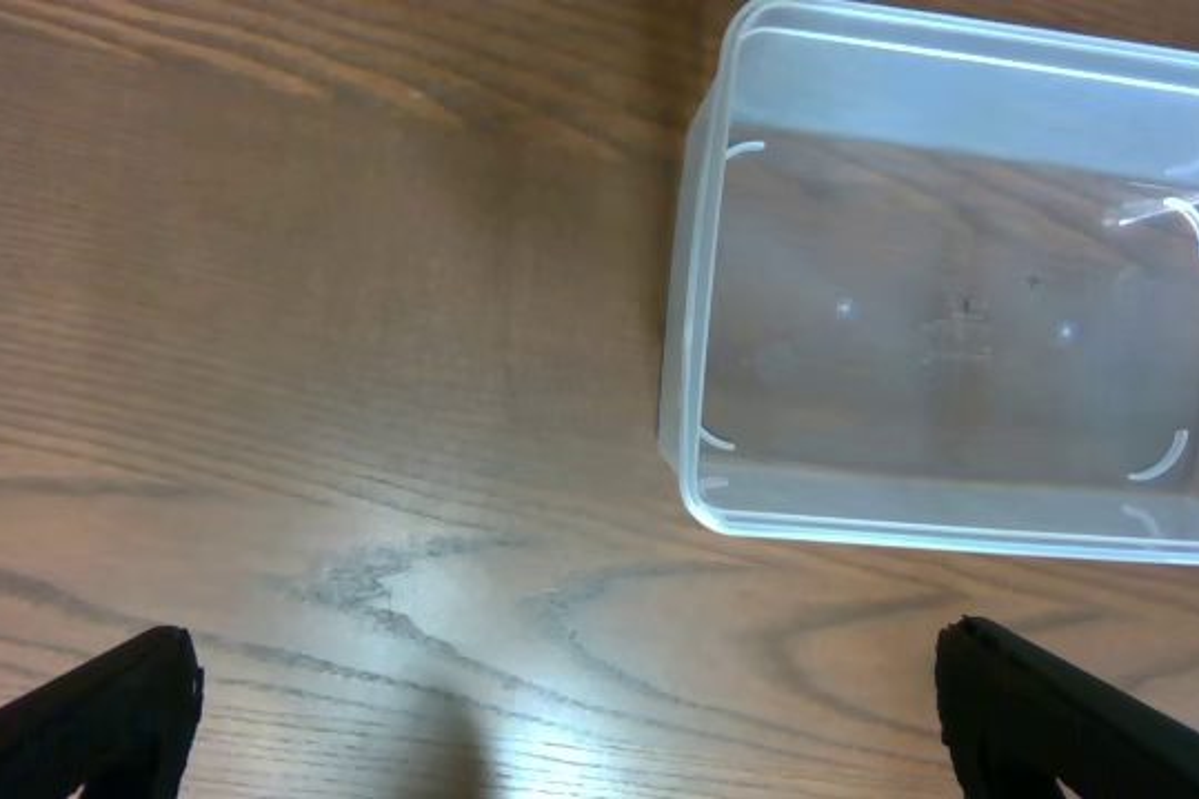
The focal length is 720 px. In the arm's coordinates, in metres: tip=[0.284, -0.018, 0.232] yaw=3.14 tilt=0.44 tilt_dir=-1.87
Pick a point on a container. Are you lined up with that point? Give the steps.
Container: at (982, 331)
Going straight down, the gripper lands at: (518, 452)
Offset right in the picture ~ 0.230 m
Offset up in the picture ~ 0.060 m
Picture right, in the arm's axes = (cos(yaw), sin(yaw)) = (cos(3.14), sin(3.14)) = (-1.000, 0.002)
Picture up, in the arm's axes = (-sin(yaw), cos(yaw)) = (-0.002, -1.000)
Move = offset right * picture right + offset up * picture up = 0.230 * (-1.000, 0.002) + 0.060 * (-0.002, -1.000) = (-0.230, -0.060) m
Goal = tip + move = (0.284, -0.018) + (-0.230, -0.060) = (0.054, -0.078) m
Length of the move = sqrt((-0.230)**2 + (-0.060)**2) = 0.238 m
Lined up (within 0.02 m)? 0.238 >= 0.02, so no
